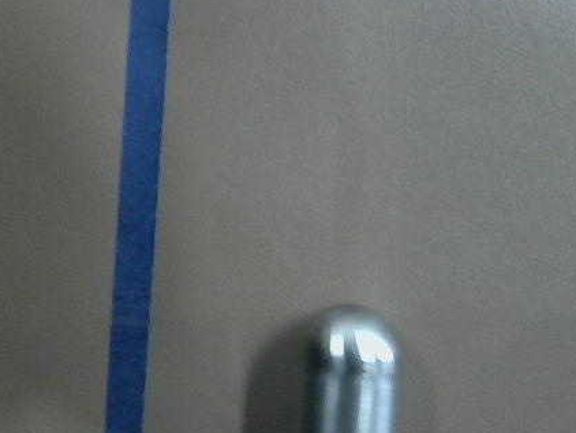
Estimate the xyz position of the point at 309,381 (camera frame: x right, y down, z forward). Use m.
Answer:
(0.005, 0.041, 0.159)

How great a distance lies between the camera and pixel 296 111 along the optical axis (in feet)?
0.50

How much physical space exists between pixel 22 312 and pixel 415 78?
113 mm

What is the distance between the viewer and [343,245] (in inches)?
6.11

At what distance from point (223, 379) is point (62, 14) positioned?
0.10 metres

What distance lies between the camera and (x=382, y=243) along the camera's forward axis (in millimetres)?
155

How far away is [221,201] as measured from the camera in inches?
6.11

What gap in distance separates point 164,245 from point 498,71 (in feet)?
0.30

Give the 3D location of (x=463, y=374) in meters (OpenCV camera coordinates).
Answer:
(0.043, 0.039, 0.158)

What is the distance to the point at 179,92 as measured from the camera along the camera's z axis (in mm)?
152

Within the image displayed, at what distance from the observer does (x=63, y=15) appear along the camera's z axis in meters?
0.15

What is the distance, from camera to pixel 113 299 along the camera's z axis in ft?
0.52

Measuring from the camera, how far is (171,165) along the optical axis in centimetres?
15.5

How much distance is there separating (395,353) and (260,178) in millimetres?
54

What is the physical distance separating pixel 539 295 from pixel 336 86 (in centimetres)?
7.1

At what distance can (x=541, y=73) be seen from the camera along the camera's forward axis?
5.82 inches

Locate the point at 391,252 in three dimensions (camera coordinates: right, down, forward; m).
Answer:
(0.025, 0.009, 0.155)

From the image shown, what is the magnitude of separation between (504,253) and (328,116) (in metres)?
0.05
